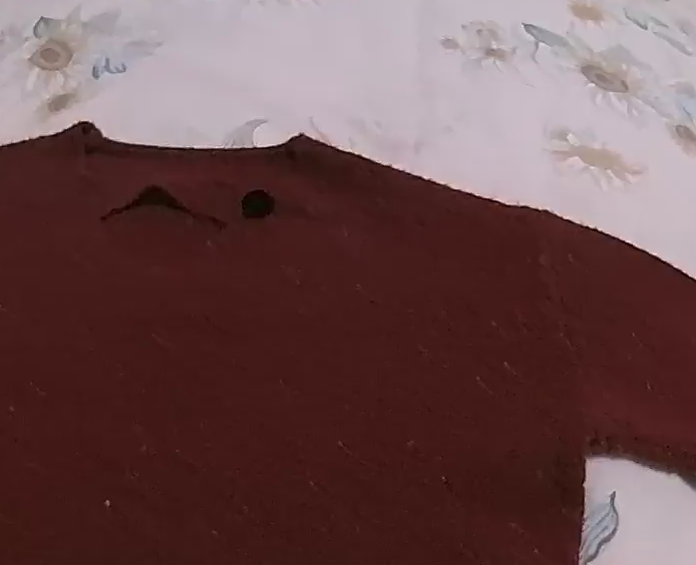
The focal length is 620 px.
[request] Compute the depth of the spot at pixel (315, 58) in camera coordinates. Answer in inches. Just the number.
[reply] 21.3
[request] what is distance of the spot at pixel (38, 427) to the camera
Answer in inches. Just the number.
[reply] 11.5
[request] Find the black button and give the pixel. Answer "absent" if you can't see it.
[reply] (255, 204)
